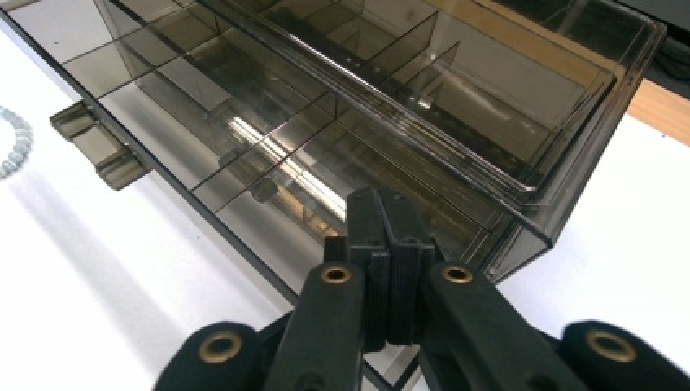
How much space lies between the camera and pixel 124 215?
0.188 metres

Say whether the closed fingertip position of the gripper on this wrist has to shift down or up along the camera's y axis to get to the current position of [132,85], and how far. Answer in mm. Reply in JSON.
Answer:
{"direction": "up", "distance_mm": 81}

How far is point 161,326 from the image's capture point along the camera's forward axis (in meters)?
0.162

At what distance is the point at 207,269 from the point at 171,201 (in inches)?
1.85

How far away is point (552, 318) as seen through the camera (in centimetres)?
18.3

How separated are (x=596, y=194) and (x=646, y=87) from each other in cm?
18.5

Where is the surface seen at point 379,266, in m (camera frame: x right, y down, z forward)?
(0.008, 0.015, 0.076)

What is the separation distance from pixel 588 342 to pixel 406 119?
55 millimetres

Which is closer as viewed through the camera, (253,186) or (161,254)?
(161,254)

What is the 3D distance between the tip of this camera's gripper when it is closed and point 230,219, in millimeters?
108

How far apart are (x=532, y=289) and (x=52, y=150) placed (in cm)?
28.3

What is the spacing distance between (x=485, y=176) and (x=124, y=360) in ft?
0.541

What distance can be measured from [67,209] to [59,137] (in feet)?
0.174

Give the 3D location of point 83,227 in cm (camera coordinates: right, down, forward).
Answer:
(-13.5, 1.7, 18.2)

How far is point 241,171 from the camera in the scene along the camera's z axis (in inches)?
8.16

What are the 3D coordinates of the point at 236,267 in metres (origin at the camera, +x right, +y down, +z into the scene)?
(-0.055, 0.037, 0.180)

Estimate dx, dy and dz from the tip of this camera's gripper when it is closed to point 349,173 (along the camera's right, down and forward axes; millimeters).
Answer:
(-6, -20, 100)

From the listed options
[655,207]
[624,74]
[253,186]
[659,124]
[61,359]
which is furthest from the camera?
[659,124]

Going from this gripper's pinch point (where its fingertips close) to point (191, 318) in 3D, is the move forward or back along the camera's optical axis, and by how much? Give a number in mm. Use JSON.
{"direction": "forward", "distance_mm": 52}

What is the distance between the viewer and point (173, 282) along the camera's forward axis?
0.566 ft

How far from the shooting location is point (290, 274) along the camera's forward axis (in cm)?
18.1

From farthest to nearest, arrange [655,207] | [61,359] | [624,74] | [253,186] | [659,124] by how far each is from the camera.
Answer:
[659,124], [655,207], [253,186], [61,359], [624,74]

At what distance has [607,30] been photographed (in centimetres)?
15.3

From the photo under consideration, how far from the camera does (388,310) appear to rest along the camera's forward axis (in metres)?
0.078

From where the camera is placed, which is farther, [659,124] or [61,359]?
[659,124]

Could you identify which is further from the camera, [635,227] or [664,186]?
[664,186]

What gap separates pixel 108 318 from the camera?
161mm
